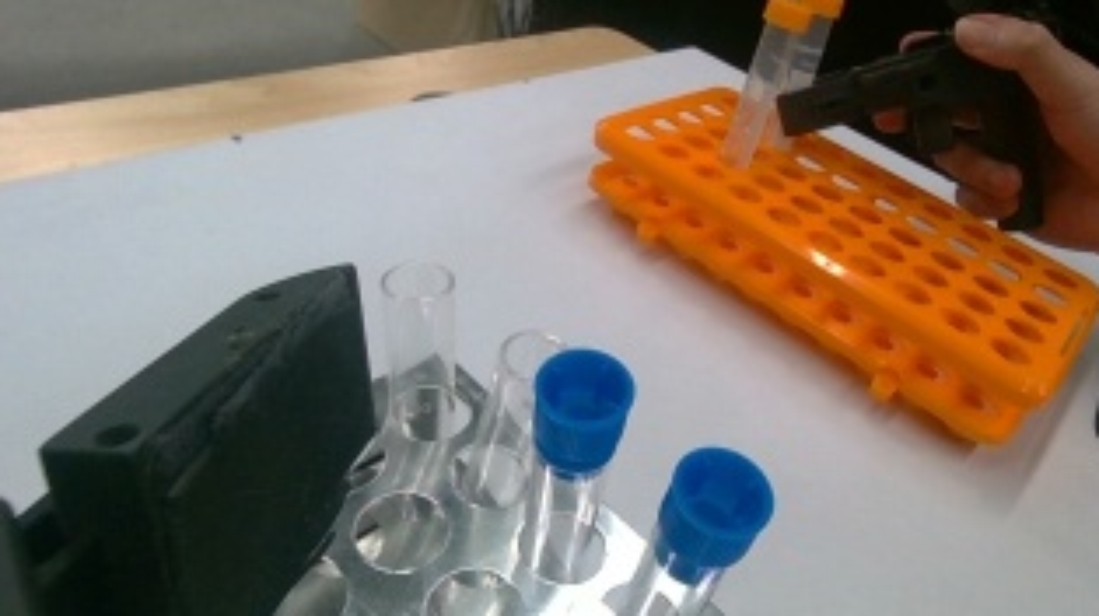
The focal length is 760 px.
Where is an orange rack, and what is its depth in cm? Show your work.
Position in the image: (918, 292)
Endpoints: (597, 133), (1061, 379)
Apparent size = √((1061 − 597)² + (379 − 133)²) = 525 px
True size ≈ 23.7 cm
Depth = focal length × true size ÷ apparent size = 760 × 23.7 ÷ 525 = 34.3 cm
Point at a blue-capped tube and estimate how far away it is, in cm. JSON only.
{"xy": [586, 383], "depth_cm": 12.9}
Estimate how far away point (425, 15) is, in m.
1.921
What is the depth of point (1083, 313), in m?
0.346
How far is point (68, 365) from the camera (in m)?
0.255
